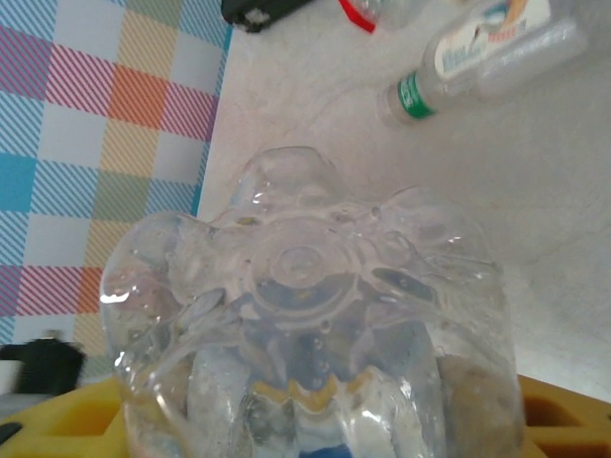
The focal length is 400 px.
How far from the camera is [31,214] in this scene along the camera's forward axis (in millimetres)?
612

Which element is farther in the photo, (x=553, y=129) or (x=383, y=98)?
(x=383, y=98)

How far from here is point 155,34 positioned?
0.659m

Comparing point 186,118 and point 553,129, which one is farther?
point 186,118

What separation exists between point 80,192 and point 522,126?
2.095 feet

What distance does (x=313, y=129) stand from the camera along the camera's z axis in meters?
0.484

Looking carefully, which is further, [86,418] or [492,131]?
[492,131]

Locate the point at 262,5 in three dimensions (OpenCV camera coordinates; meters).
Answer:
(-0.056, -0.290, 0.511)

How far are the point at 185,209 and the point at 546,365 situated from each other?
25.69 inches

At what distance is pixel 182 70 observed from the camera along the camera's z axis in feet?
2.297

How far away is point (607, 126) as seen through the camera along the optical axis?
251 mm

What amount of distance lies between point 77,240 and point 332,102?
490mm

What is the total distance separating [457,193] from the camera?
32.8 centimetres

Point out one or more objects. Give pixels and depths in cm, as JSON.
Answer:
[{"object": "green-cap bottle", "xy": [472, 58], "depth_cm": 26.3}]

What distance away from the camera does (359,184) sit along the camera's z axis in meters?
0.416

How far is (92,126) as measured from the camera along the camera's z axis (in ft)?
2.083

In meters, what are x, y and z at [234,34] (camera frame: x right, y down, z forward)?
(-0.120, -0.330, 0.671)

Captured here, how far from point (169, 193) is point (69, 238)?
182 mm
